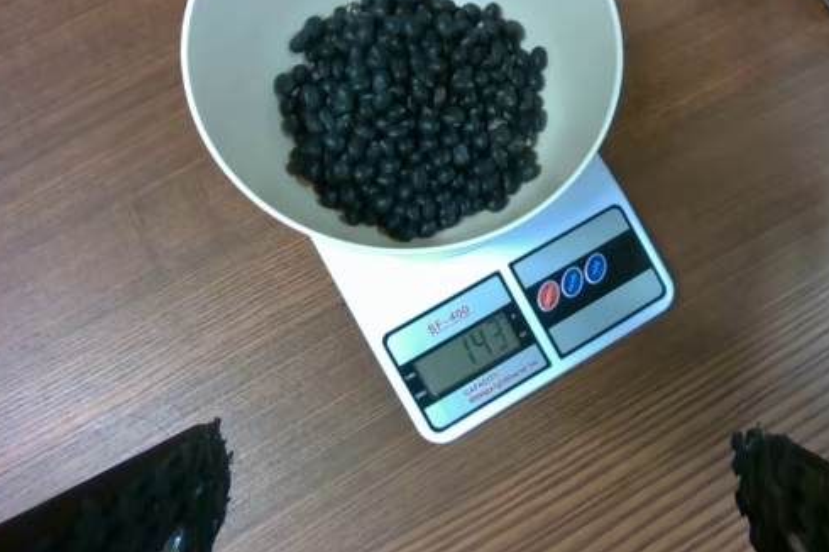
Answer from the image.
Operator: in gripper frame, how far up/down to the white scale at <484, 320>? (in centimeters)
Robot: down: 8 centimeters
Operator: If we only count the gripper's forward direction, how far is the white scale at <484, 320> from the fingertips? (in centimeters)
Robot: roughly 16 centimeters
